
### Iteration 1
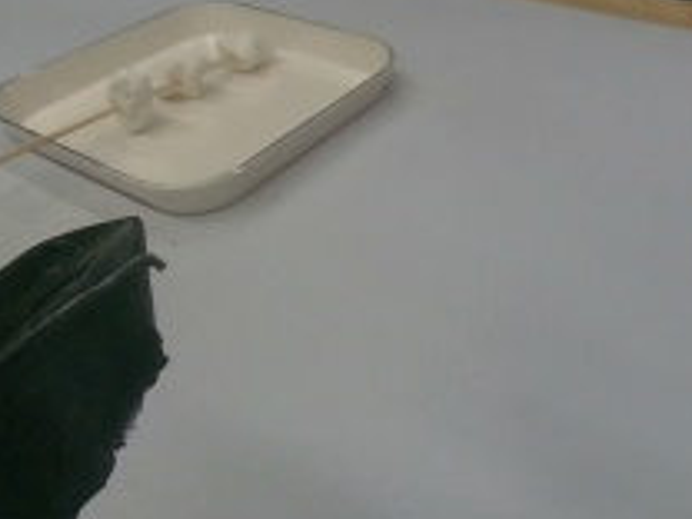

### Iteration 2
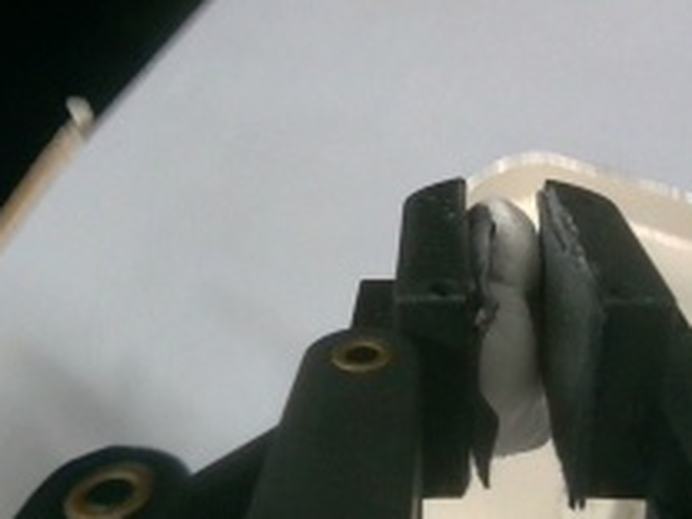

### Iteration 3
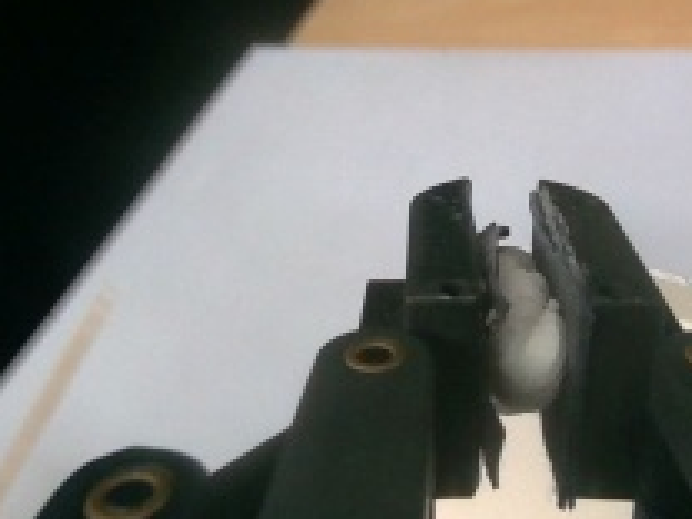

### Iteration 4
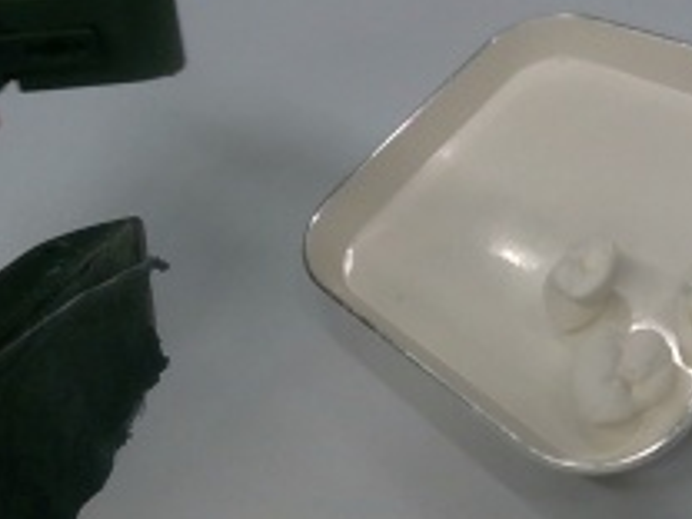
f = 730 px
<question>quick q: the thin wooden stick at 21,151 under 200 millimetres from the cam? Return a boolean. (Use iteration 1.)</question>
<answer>false</answer>
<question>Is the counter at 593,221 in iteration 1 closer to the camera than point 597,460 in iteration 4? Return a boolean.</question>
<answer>false</answer>
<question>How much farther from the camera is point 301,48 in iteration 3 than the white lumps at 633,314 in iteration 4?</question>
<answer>322 millimetres</answer>
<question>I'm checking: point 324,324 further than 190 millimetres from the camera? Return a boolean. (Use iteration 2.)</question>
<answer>true</answer>
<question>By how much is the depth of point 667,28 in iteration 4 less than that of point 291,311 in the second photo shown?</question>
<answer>43 millimetres</answer>
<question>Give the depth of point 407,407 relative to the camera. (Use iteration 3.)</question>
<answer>66 millimetres</answer>
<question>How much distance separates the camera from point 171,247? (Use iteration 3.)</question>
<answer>483 millimetres</answer>
